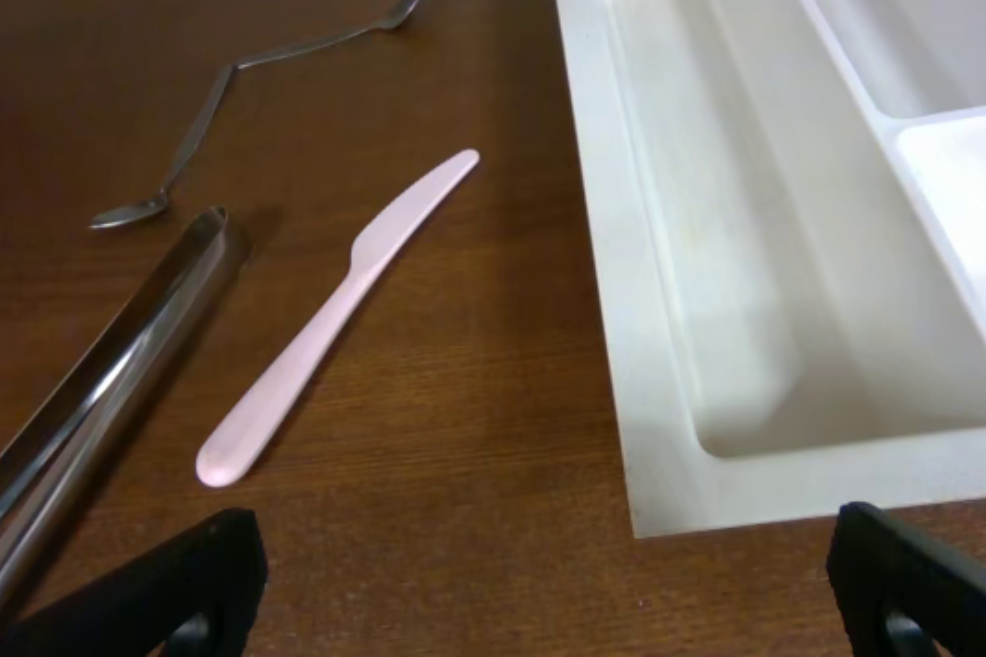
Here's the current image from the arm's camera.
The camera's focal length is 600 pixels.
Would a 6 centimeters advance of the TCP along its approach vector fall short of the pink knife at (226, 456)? yes
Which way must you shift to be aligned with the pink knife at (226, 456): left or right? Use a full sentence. The lateral correction needed for the pink knife at (226, 456) is to the left.
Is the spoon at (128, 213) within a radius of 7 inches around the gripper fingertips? no
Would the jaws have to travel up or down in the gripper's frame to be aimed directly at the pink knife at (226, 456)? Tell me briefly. The gripper should go down.
